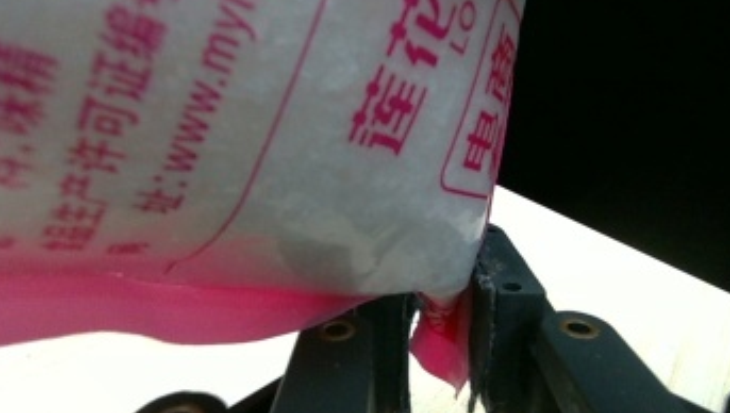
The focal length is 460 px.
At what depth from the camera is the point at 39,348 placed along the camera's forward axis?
0.16 meters

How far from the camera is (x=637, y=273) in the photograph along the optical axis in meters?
0.26

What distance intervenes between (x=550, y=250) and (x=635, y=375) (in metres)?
0.23

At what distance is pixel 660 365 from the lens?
7.75 inches

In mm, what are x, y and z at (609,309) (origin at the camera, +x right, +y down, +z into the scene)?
(126, 53, 227)

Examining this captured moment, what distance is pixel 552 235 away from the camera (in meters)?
0.29

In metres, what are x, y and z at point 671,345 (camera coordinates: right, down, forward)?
(0.147, 0.067, 0.209)

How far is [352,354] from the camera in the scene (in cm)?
6.6

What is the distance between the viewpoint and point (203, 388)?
0.508 ft

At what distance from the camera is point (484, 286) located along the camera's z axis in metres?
0.08

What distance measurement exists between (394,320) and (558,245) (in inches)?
9.11

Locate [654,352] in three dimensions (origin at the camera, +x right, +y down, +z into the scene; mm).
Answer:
(135, 68, 204)

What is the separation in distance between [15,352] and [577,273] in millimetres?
256

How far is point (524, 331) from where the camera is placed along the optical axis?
7.5 centimetres

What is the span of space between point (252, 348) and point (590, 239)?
0.23 m

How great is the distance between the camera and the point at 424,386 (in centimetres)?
16.9
